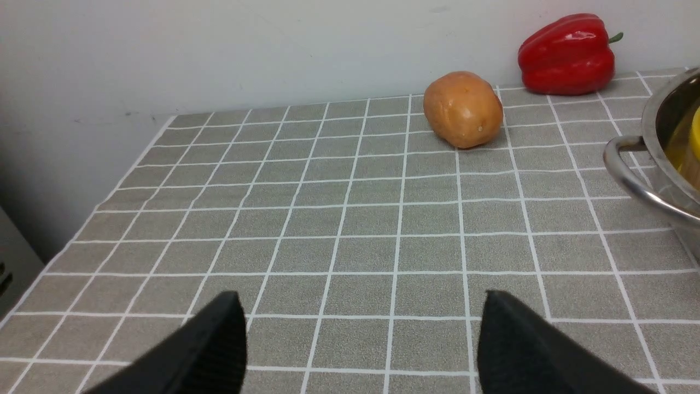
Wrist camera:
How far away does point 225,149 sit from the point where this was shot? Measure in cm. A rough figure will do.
Close to 52 cm.

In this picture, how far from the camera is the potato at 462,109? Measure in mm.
Roughly 426 mm.

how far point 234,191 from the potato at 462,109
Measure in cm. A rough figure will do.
About 21 cm apart.

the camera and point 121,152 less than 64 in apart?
Yep.

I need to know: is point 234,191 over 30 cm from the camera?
Yep.

